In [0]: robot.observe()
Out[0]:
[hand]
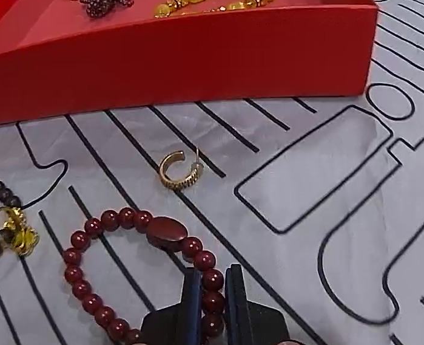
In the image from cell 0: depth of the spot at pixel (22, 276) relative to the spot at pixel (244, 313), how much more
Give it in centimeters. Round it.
5
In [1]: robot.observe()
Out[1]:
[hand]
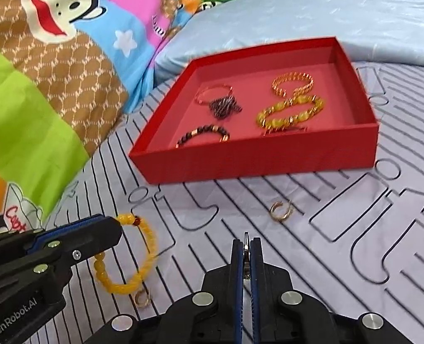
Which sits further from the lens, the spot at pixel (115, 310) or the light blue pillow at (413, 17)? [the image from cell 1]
light blue pillow at (413, 17)
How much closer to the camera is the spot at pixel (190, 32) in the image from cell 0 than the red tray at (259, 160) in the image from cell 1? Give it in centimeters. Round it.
8
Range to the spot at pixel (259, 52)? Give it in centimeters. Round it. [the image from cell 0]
16
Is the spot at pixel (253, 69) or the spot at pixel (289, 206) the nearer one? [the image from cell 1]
spot at pixel (289, 206)
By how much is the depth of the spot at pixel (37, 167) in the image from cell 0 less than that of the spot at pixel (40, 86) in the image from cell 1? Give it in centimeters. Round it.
17
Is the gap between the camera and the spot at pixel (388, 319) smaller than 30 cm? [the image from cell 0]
Yes
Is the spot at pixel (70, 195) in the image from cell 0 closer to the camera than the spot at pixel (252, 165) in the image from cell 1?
Yes
